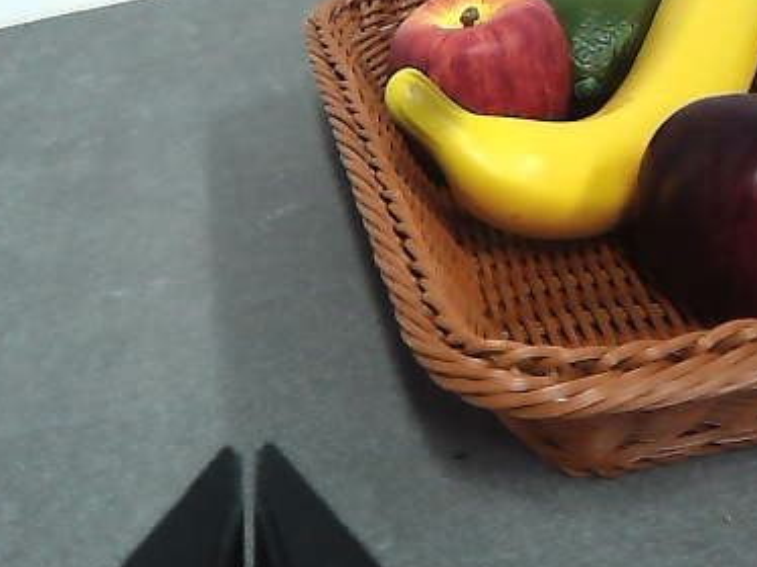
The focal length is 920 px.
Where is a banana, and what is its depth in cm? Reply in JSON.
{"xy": [539, 179], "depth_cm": 29.5}
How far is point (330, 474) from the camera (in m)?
0.275
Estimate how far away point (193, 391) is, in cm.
31.8
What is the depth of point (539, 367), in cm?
20.9
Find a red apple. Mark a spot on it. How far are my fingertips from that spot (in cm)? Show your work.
Where the fingertips would meet: pixel (257, 473), depth ≈ 12.3 cm
Red apple: pixel (488, 39), depth ≈ 33.2 cm
Forward = object depth - fingertip depth = 33.2 - 12.3 = 20.9 cm
Right of the fingertips ≈ 8.5 cm
Down from the fingertips ≈ -10.6 cm
Straight-line distance = √(forward² + right² + down²) = √(20.9² + 8.5² + (-10.6)²) = 24.9 cm
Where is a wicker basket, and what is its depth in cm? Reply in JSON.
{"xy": [606, 381], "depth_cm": 20.5}
